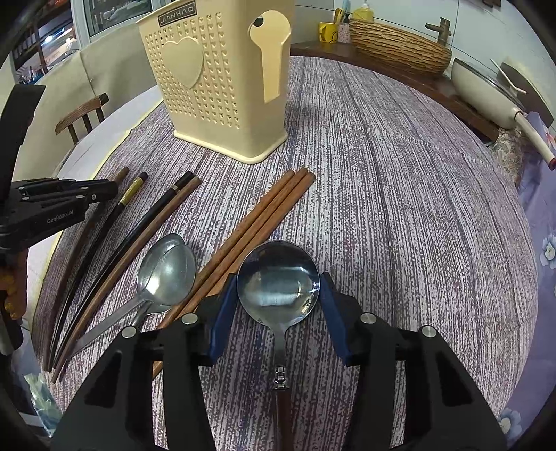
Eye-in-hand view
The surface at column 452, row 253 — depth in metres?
0.132 metres
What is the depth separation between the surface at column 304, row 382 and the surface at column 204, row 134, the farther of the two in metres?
0.098 metres
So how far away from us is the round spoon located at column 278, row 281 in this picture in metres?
0.109 metres
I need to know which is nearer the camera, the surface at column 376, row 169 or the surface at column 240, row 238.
the surface at column 240, row 238
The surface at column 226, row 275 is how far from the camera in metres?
0.127 metres
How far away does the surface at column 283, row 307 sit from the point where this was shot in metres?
0.108 metres
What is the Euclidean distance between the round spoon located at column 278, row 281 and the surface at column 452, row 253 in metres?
0.145 metres
